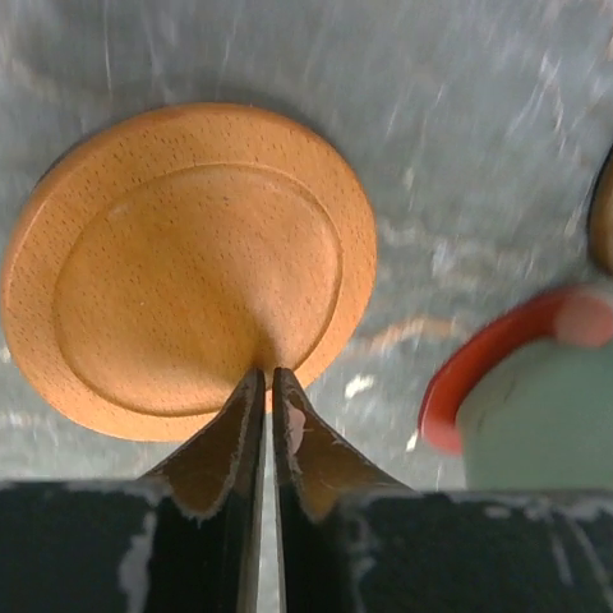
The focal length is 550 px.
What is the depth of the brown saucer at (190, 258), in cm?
12.1
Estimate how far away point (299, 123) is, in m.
0.12
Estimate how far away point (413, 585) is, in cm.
3.1
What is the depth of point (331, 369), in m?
0.17
